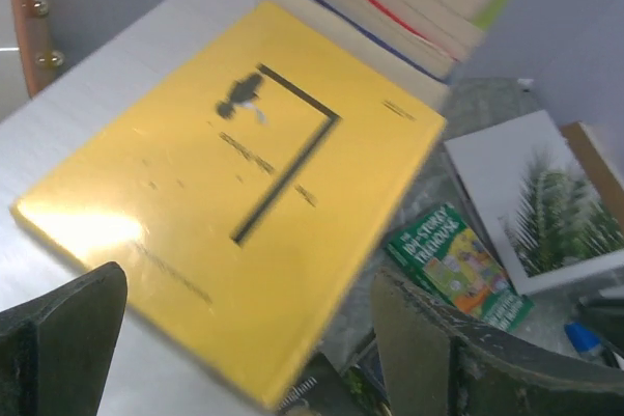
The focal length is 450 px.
If the camera may only move in a straight line, which of the yellow book near [231, 191] or the green book near [438, 251] is the shorter trip to bump? Format: JSON
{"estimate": "the yellow book"}
Putting the green book near [438, 251] into the spot the yellow book near [231, 191] currently occupies means moving it which way in the image, right or left? Format: JSON
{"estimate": "left"}
A hand sweeping in sideways from the right side of the frame would come level with which one first, the yellow book near [231, 191] or the green book near [438, 251]? Format: JSON
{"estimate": "the green book"}
